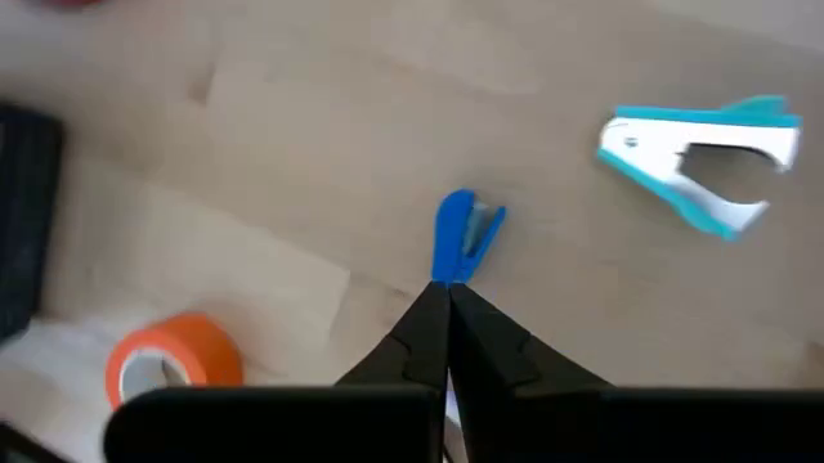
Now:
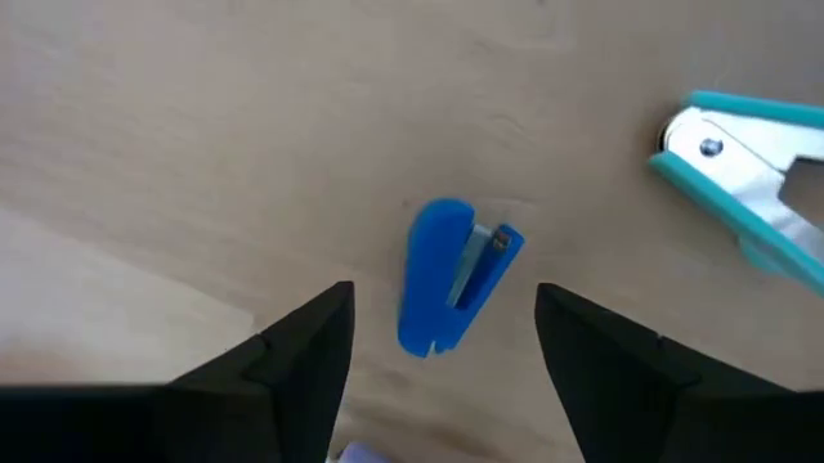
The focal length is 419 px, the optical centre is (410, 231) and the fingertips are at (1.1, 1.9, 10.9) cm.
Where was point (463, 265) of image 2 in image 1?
[467, 230]
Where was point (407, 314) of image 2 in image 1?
[436, 262]
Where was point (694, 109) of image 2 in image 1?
[618, 119]
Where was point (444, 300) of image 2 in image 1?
[458, 252]
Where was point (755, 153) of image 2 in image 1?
[660, 143]
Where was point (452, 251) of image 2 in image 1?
[462, 218]
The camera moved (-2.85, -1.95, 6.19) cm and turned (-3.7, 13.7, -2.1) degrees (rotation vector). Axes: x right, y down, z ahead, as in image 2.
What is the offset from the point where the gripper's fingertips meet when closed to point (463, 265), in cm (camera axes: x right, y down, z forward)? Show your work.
In image 1: (467, 230)
Lens distortion: small
With the camera's turn undone = (467, 230) rotated by (3.7, -13.7, 2.1) degrees = (367, 203)
Parallax in x = 367 - 463 = -96 px
Pixels from centre = 367 - 410 = -43 px
Depth = (focal length × move right - pixels from centre × move ahead) / parallax = (419 × (-2.85) - (-43) × 6.19) / (-96) = (-1194.15 - (-266.17)) / (-96) = -927.98 / (-96) = 9.7 cm
Right of the camera = (x - centre x) × depth / focal length = (463 - 410) × 9.7 / 419 = 1.2 cm
Down from the camera = (y - centre y) × depth / focal length = (265 - 231) × 9.7 / 419 = 0.8 cm
From the fingertips = (right, down, depth) - fingertips = (1.2, 0.8, 9.7) - (1.1, 1.9, 10.9) = (0.1, -1.1, -1.2) cm
Between the fingers? maybe
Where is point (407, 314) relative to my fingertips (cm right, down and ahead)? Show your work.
In image 1: (436, 262)
Lens distortion: small
With the camera's turn undone = (436, 262) rotated by (3.7, -13.7, 2.1) degrees = (334, 234)
Parallax in y = 234 - 314 = -80 px
Pixels from centre = 234 - 231 = 3 px
Depth = (focal length × move down - pixels from centre × move ahead) / parallax = (419 × (-1.95) - 3 × 6.19) / (-80) = (-817.05 - 18.57) / (-80) = -835.62 / (-80) = 10.4 cm
Right of the camera = (x - centre x) × depth / focal length = (407 - 410) × 10.4 / 419 = -0.1 cm
Down from the camera = (y - centre y) × depth / focal length = (314 - 231) × 10.4 / 419 = 2.1 cm
From the fingertips = (right, down, depth) - fingertips = (-0.1, 2.1, 10.4) - (1.1, 1.9, 10.9) = (-1.2, 0.2, -0.5) cm
Between the fingers? yes
